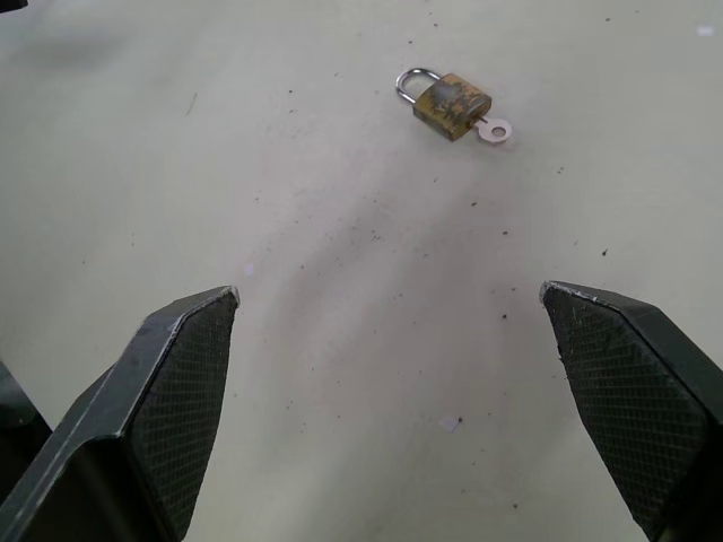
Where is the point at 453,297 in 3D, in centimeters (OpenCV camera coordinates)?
(2.9, 0.8, 13.1)

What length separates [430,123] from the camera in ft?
0.511

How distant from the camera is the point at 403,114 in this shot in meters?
0.162

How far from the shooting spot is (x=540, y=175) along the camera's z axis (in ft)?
0.456

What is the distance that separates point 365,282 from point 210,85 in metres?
0.121

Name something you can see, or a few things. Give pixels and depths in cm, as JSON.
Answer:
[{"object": "brass padlock", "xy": [450, 103], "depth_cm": 15.4}, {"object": "key", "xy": [494, 130], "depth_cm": 15.0}]

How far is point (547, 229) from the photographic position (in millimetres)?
131

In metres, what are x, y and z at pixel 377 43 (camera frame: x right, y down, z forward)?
(0.009, -0.092, 0.179)

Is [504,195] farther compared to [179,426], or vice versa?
[504,195]

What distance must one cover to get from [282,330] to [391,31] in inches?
5.05

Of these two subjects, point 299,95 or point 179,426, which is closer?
point 179,426

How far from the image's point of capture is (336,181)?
0.159 m

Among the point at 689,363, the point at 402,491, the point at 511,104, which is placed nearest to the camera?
the point at 689,363

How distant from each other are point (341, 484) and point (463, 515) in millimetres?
32

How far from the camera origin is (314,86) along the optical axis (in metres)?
0.179

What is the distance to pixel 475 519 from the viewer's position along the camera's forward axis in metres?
0.107

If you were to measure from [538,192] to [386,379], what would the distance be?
7.3 centimetres

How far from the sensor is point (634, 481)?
0.070m
